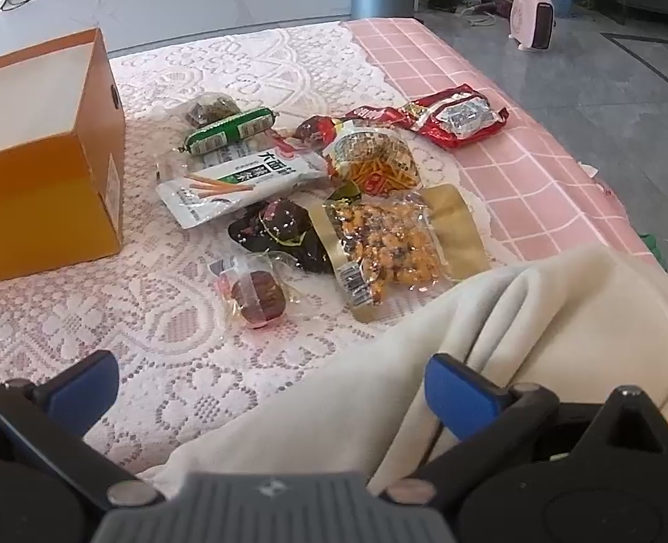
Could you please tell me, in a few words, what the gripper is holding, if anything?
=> Nothing
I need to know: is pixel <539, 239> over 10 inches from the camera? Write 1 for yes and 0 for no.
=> 1
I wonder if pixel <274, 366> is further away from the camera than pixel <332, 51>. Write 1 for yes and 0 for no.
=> 0
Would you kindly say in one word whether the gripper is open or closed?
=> Open
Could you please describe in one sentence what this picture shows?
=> A gripper with blue pads faces a surface covered with white lace and pink checked cloth, on which there are assorted packaged snacks, an orange box and a beige cloth.
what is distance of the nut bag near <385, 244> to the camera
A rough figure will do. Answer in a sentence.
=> The camera is separated from the nut bag near <385, 244> by 13 inches.
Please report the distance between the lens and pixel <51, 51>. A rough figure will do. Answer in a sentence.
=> Pixel <51, 51> has a depth from the camera of 15 inches.
